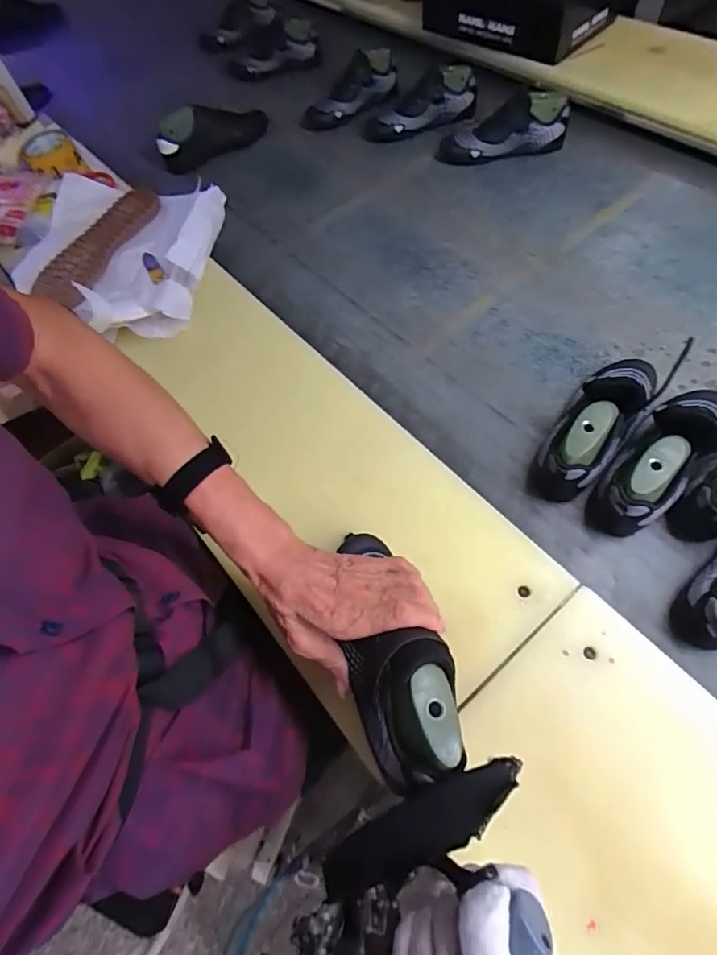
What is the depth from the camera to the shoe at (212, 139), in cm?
101.8
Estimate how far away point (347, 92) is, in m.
0.971
